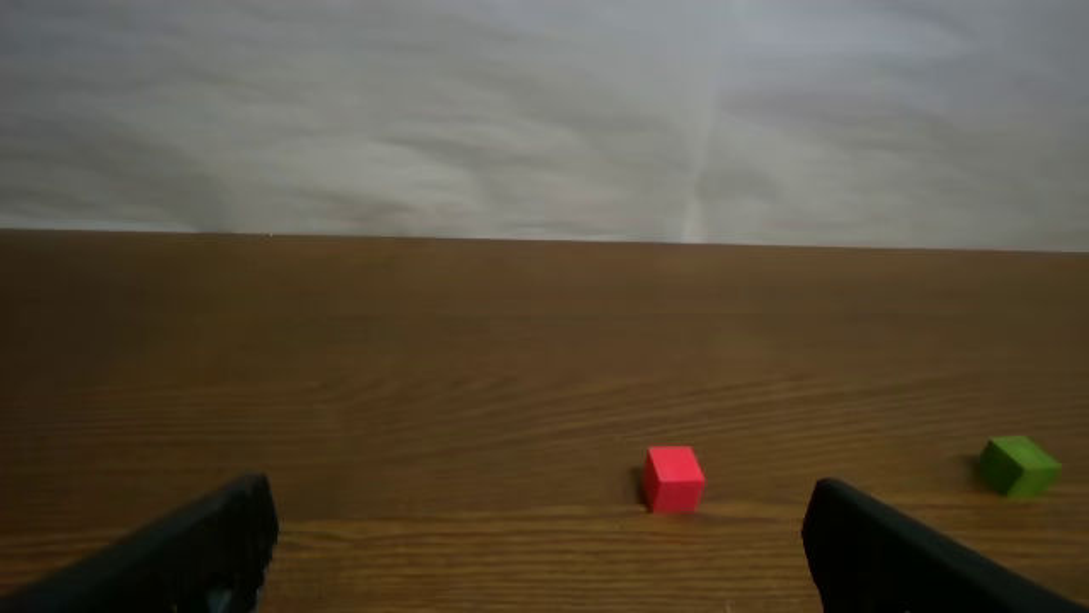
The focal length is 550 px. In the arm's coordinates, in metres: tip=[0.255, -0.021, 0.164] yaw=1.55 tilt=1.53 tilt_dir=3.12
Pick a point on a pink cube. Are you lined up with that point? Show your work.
Pink cube: at (674, 481)
Going straight down, the gripper lands: below the picture
Error right in the picture ≈ 0.084 m
Error up in the picture ≈ 0.157 m
Picture right, in the arm's axes = (cos(yaw), sin(yaw)) = (cos(1.55), sin(1.55)) = (0.021, 1.000)
Picture up, in the arm's axes = (-sin(yaw), cos(yaw)) = (-1.000, 0.021)
Move = error right · picture right + error up · picture up = 0.084 · (0.021, 1.000) + 0.157 · (-1.000, 0.021) = (-0.155, 0.087) m
New position = tip + move = (0.255, -0.021) + (-0.155, 0.087) = (0.100, 0.066) m
Length of the move = √((-0.155)² + 0.087²) = 0.178 m
Lined up (within 0.02 m)? 0.178 ≥ 0.02, so no
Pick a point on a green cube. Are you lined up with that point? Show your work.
Green cube: at (1018, 467)
Going straight down, the gripper lands: below the picture
Error right in the picture ≈ 0.302 m
Error up in the picture ≈ 0.186 m
Picture right, in the arm's axes = (cos(yaw), sin(yaw)) = (cos(1.55), sin(1.55)) = (0.021, 1.000)
Picture up, in the arm's axes = (-sin(yaw), cos(yaw)) = (-1.000, 0.021)
Move = error right · picture right + error up · picture up = 0.302 · (0.021, 1.000) + 0.186 · (-1.000, 0.021) = (-0.180, 0.306) m
New position = tip + move = (0.255, -0.021) + (-0.180, 0.306) = (0.075, 0.285) m
Length of the move = √((-0.180)² + 0.306²) = 0.355 m
Lined up (within 0.02 m)? 0.355 ≥ 0.02, so no
